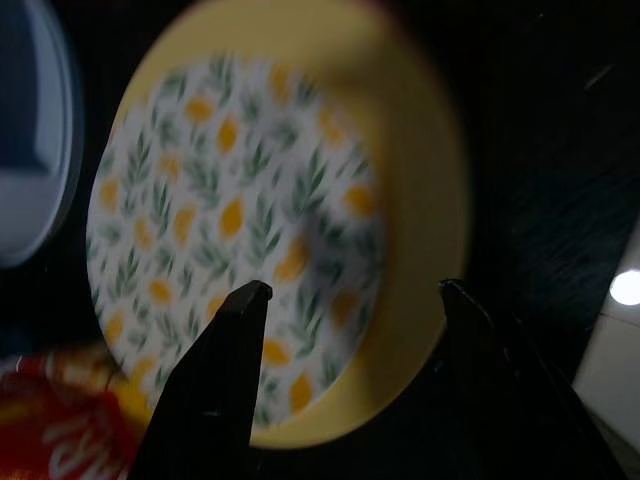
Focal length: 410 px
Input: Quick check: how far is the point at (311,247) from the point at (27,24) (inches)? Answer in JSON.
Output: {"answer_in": 11.7}
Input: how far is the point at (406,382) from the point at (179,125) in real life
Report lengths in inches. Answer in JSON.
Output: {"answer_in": 6.9}
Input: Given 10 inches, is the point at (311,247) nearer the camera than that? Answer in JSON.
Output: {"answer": true}
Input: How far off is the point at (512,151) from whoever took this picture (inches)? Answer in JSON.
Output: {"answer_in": 6.4}
